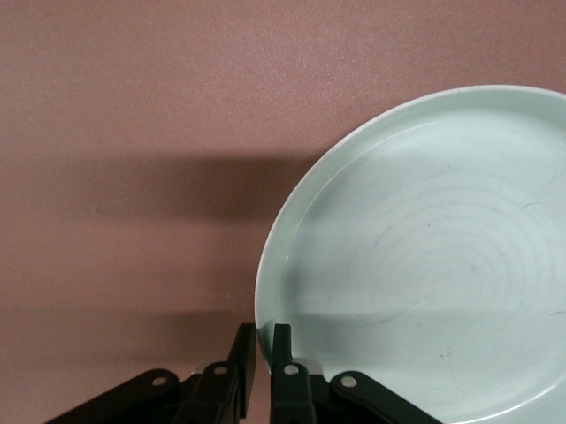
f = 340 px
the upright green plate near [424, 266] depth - 6.3 inches
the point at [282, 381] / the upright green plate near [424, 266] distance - 3.5 inches
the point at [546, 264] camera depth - 6.3 inches
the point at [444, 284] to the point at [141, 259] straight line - 5.7 inches
